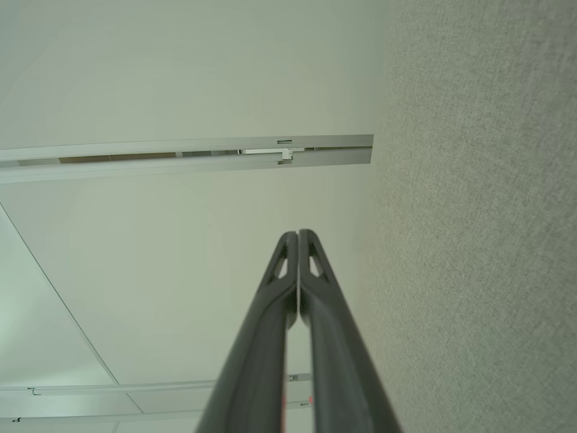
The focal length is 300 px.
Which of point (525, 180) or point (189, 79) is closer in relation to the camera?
point (525, 180)

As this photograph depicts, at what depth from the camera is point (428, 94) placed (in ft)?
0.840

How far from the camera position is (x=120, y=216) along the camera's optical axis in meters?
0.794

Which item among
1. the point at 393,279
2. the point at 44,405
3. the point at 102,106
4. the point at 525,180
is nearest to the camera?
the point at 525,180

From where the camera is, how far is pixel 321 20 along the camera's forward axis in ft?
1.941

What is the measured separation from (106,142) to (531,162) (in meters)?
0.802

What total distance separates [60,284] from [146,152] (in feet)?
1.887

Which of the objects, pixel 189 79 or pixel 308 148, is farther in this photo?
pixel 308 148

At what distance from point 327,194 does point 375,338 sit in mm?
457

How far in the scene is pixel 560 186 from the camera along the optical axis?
13.9cm

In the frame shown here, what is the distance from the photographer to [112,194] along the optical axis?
2.488 feet

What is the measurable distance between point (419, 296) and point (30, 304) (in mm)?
1153

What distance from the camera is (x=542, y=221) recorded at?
0.488 ft

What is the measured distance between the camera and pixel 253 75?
25.42 inches

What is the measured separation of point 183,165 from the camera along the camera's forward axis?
73.2 centimetres

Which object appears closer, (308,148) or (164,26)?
(164,26)

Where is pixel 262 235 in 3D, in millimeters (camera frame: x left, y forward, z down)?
(75, 868, 56)

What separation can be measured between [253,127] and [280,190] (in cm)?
18.2

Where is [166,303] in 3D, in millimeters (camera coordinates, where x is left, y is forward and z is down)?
(408, 984, 291)

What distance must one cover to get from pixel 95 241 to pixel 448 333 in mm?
906

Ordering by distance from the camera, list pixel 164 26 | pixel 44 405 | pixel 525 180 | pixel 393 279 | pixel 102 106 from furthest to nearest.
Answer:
pixel 44 405, pixel 102 106, pixel 164 26, pixel 393 279, pixel 525 180

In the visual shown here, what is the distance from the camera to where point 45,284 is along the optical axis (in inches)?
34.44

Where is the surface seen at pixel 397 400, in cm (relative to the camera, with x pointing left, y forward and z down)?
(-12.5, 33.5, 21.1)
